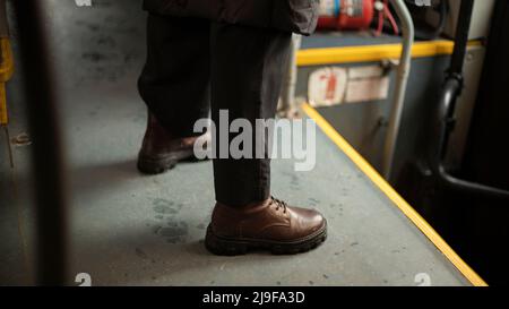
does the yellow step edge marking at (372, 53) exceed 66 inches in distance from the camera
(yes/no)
yes
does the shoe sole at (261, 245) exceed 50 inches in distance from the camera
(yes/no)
yes
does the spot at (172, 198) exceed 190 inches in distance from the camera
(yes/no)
no
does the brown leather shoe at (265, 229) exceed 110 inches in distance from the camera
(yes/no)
no
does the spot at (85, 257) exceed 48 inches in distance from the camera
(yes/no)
yes
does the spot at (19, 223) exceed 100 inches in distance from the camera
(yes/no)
no
